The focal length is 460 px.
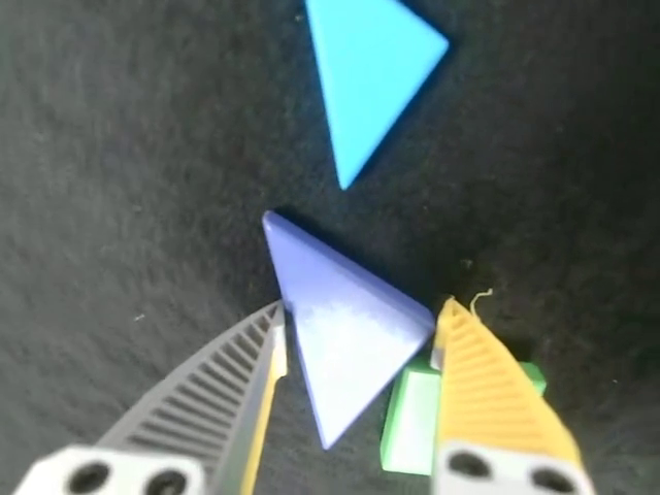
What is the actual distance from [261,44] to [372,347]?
7.1 cm

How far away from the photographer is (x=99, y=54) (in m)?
0.096

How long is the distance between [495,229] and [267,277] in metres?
0.056

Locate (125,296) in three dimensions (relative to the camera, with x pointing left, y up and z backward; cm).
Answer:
(5.2, -1.3, -11.8)

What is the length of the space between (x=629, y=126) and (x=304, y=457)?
11.9cm

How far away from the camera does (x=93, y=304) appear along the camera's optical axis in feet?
0.392

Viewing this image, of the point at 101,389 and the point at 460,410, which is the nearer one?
the point at 460,410

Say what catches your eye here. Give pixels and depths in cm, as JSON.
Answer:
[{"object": "purple triangle", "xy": [347, 329], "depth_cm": 10.9}, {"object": "light blue triangle", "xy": [367, 71], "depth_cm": 9.4}]

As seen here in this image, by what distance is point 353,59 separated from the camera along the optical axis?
9.3cm

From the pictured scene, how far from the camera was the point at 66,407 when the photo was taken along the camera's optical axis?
0.133 meters

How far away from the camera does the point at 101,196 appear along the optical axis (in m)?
0.108

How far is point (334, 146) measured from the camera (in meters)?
0.101

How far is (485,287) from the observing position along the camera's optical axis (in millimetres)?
115

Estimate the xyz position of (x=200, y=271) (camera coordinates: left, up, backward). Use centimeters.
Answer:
(3.2, -0.6, -11.5)

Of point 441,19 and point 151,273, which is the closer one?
point 441,19

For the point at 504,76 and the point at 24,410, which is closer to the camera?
the point at 504,76

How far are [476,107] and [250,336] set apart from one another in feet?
0.234

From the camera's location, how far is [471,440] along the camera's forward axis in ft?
0.267
